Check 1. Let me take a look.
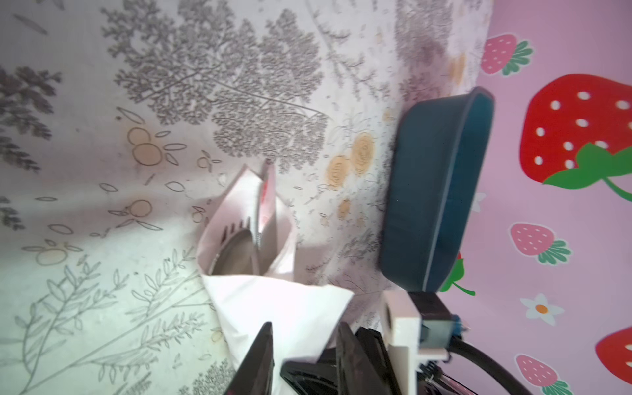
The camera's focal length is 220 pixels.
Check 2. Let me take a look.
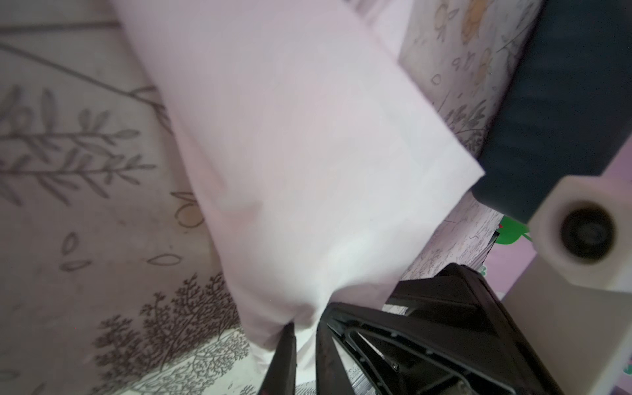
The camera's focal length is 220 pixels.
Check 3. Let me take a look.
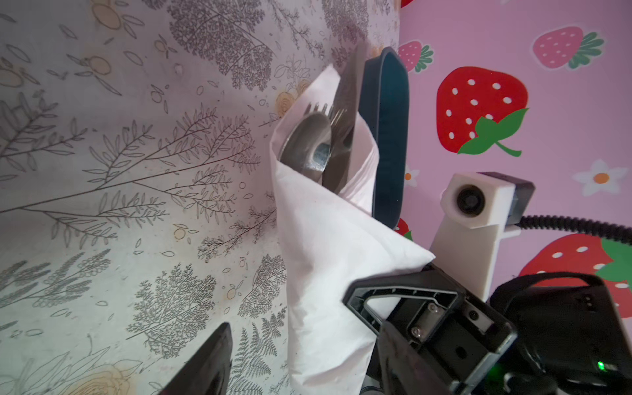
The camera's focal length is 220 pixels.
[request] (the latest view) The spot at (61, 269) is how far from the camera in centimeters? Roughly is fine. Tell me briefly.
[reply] About 11cm from the camera.
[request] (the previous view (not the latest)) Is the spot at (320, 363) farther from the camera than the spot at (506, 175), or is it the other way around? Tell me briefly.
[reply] Looks like the spot at (506, 175).
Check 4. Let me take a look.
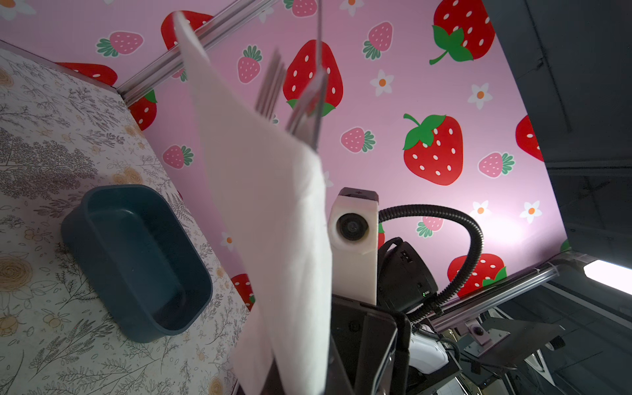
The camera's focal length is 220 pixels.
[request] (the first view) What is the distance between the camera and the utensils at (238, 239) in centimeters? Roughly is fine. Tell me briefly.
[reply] 15cm from the camera.
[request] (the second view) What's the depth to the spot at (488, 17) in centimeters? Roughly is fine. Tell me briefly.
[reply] 11cm, roughly.
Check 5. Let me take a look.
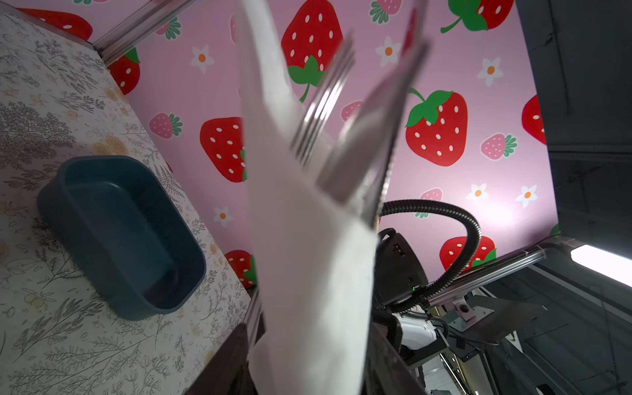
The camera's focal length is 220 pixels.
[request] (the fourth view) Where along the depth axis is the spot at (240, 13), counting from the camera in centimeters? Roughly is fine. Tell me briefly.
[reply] 59cm or so.
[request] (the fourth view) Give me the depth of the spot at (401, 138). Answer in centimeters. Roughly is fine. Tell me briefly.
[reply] 63cm or so.
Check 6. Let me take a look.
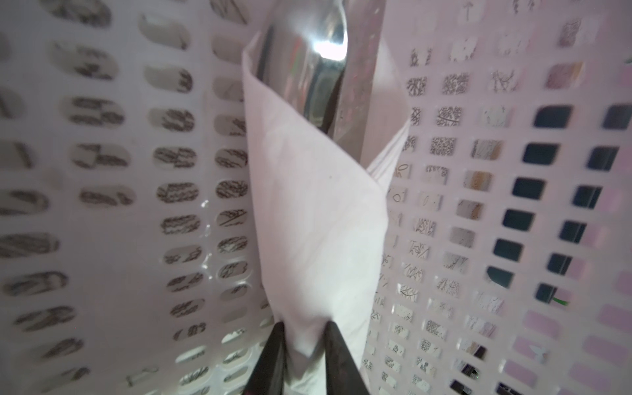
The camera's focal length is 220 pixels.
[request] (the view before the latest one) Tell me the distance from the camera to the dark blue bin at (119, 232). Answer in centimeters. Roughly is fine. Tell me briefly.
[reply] Approximately 38cm.
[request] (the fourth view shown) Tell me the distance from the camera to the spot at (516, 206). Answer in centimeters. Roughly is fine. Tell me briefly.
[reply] It's 65cm away.
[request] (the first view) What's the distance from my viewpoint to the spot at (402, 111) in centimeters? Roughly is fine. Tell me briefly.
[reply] Roughly 26cm.
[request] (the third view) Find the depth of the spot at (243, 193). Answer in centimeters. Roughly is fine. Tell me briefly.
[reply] About 20cm.
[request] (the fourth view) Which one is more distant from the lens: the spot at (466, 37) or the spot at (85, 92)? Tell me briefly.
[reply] The spot at (466, 37), I'd say.
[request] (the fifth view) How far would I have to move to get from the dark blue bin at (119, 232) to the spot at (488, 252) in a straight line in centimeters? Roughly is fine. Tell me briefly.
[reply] About 96cm apart.
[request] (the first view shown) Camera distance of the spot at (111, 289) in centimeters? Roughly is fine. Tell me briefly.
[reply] Approximately 11cm.
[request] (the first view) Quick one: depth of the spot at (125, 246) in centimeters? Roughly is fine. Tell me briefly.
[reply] Its depth is about 11cm.
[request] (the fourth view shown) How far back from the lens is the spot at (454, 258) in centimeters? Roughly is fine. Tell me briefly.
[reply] Somewhere near 68cm.
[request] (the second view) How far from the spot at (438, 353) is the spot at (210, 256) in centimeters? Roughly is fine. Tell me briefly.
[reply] About 10cm.
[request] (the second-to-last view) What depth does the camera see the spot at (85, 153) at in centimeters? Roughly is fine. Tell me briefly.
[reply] Roughly 38cm.
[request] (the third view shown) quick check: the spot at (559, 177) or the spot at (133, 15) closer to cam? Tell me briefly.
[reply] That's the spot at (133, 15).
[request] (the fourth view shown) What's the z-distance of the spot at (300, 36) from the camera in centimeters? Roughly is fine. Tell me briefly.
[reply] Maybe 60cm.
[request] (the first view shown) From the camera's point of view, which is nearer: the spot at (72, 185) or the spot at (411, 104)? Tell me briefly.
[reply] the spot at (72, 185)
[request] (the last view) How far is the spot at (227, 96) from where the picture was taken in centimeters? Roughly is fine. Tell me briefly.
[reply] Roughly 7cm.
